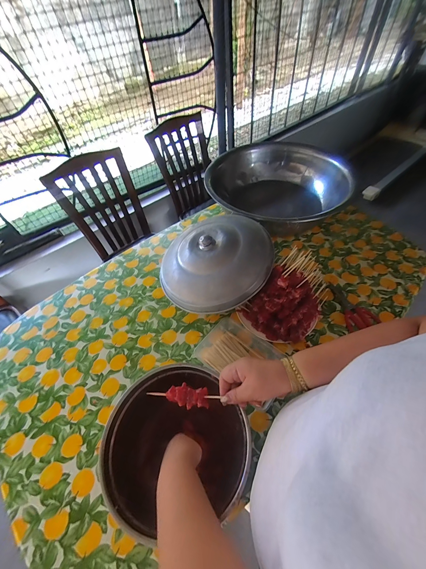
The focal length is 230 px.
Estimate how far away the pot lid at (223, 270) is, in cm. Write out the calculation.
Opposite edges: (161, 264), (273, 264)
Physical size ~ 34.1 cm
Apparent size = 273 - 161 = 112 px
Depth = focal length * physical size / apparent size = 230 * 34.1 / 112 = 70.0 cm
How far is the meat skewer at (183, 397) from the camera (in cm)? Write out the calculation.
Opposite edges: (147, 392), (208, 406)
Physical size ~ 11.7 cm
Apparent size = sqrt((208 - 147)**2 + (406 - 392)**2) = 63 px
Depth = focal length * physical size / apparent size = 230 * 11.7 / 63 = 42.7 cm
